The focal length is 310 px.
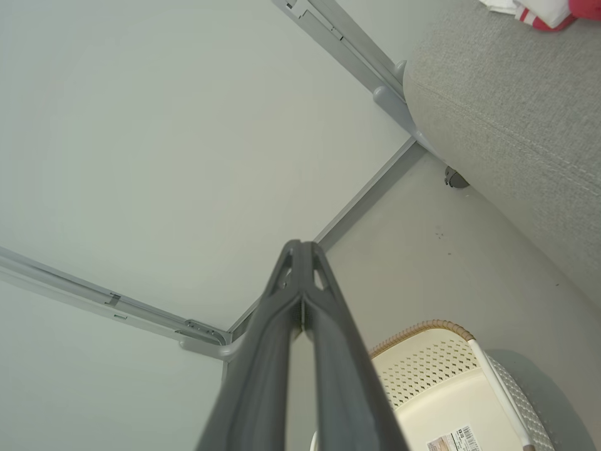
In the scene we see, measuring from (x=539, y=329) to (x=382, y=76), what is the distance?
0.581m

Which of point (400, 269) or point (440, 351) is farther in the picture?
point (400, 269)

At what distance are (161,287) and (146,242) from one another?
0.600 ft

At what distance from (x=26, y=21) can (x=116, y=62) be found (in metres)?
0.177

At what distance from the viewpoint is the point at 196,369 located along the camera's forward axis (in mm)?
952

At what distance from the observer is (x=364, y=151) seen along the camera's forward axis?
807 millimetres

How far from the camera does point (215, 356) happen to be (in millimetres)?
1019

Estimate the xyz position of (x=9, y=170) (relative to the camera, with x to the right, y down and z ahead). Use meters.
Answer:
(-0.733, -0.138, 0.727)

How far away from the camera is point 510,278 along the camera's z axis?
1.696ft

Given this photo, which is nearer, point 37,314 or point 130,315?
point 37,314

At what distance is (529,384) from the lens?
430mm

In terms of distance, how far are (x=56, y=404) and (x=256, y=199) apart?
67.9 cm

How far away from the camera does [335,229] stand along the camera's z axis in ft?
3.233

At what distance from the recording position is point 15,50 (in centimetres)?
59.3

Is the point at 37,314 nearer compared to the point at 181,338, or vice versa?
the point at 37,314

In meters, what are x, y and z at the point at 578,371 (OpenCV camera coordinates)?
(0.360, 0.190, 0.394)

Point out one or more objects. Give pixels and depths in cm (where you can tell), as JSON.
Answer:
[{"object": "dark caster", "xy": [455, 180]}, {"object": "seat", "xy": [568, 138], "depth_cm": 20.5}, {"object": "paper label", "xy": [455, 440]}, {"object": "basket", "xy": [424, 366], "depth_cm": 48.6}, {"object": "grey floor", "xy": [455, 269], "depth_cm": 60.7}]

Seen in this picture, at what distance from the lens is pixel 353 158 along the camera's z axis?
32.06 inches
